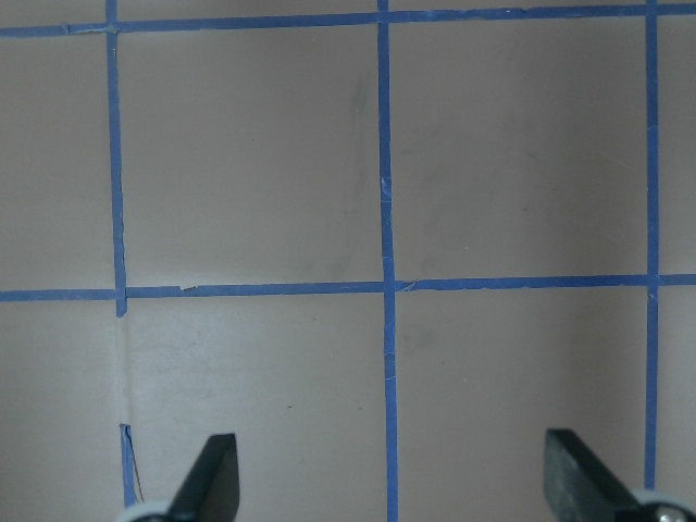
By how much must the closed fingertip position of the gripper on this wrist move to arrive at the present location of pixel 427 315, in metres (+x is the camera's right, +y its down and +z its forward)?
(0.059, -0.008, 0.301)

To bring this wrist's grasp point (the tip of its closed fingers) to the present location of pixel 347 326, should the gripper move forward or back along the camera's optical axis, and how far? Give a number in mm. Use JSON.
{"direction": "forward", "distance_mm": 303}

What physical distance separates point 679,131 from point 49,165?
56.7cm

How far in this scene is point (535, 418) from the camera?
1.524ft

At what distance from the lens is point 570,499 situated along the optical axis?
12.8 centimetres

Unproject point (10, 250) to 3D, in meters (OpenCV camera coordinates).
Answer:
(-0.313, -0.010, 0.464)

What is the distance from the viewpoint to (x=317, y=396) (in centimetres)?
46.7

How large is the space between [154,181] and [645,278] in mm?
452

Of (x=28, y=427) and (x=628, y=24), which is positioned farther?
(x=28, y=427)

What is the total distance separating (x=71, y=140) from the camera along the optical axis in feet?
1.500

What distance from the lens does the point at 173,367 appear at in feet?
1.534

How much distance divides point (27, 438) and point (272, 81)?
1.325ft

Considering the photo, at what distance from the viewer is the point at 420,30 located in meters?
0.446

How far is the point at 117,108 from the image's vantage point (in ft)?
1.493

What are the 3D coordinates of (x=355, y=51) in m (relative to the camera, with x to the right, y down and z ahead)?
(0.004, -0.186, 0.448)

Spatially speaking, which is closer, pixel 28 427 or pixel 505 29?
pixel 505 29

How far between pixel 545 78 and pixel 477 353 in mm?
253

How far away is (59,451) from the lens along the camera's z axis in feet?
1.553

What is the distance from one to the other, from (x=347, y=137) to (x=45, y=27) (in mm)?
289

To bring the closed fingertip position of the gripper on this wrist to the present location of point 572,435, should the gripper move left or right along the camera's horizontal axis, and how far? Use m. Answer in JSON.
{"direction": "right", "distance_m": 0.049}

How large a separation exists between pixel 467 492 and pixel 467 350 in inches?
5.24

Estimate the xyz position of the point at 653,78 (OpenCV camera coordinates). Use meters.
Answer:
(0.267, -0.161, 0.444)

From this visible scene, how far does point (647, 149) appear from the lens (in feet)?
1.472

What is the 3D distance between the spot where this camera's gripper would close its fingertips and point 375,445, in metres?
0.329
